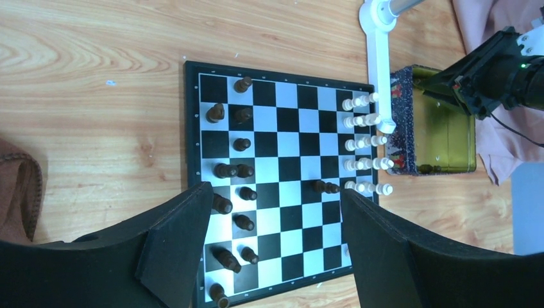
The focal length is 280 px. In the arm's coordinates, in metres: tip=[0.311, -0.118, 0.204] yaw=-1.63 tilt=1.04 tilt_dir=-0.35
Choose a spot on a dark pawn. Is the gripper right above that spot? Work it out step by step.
Dark pawn: pixel (221, 205)
Going straight down, the gripper lands at: (202, 186)
Gap right in the image ≈ 0.006 m
Gap up in the image ≈ -0.018 m
Image right, in the arm's axes = (cos(yaw), sin(yaw)) = (cos(-1.63), sin(-1.63)) = (-0.059, -0.998)
Image up, in the arm's axes = (-sin(yaw), cos(yaw)) = (0.998, -0.059)
Move = gap right · image right + gap up · image up = 0.006 · (-0.059, -0.998) + (-0.018) · (0.998, -0.059) = (-0.018, -0.005) m
Goal = tip + move = (0.311, -0.118) + (-0.018, -0.005) = (0.293, -0.123) m
Distance to move = √((-0.018)² + (-0.005)²) = 0.019 m
Lined up (within 0.02 m)? 0.019 < 0.02, so yes
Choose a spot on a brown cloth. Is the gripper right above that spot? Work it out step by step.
Brown cloth: pixel (21, 184)
Going straight down, the gripper lands at: (202, 186)
Gap right in the image ≈ -0.159 m
Gap up in the image ≈ -0.001 m
Image right, in the arm's axes = (cos(yaw), sin(yaw)) = (cos(-1.63), sin(-1.63)) = (-0.059, -0.998)
Image up, in the arm's axes = (-sin(yaw), cos(yaw)) = (0.998, -0.059)
Move = gap right · image right + gap up · image up = -0.159 · (-0.059, -0.998) + (-0.001) · (0.998, -0.059) = (0.008, 0.159) m
Goal = tip + move = (0.311, -0.118) + (0.008, 0.159) = (0.319, 0.041) m
Distance to move = √(0.008² + 0.159²) = 0.159 m
Lined up (within 0.02 m)? 0.159 ≥ 0.02, so no
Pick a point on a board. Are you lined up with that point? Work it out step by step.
Board: pixel (297, 154)
Going straight down, the gripper lands at: (202, 186)
Gap right in the image ≈ 0.117 m
Gap up in the image ≈ 0.043 m
Image right, in the arm's axes = (cos(yaw), sin(yaw)) = (cos(-1.63), sin(-1.63)) = (-0.059, -0.998)
Image up, in the arm's axes = (-sin(yaw), cos(yaw)) = (0.998, -0.059)
Move = gap right · image right + gap up · image up = 0.117 · (-0.059, -0.998) + 0.043 · (0.998, -0.059) = (0.036, -0.119) m
Goal = tip + move = (0.311, -0.118) + (0.036, -0.119) = (0.347, -0.237) m
Distance to move = √(0.036² + (-0.119)²) = 0.124 m
Lined up (within 0.02 m)? 0.124 ≥ 0.02, so no
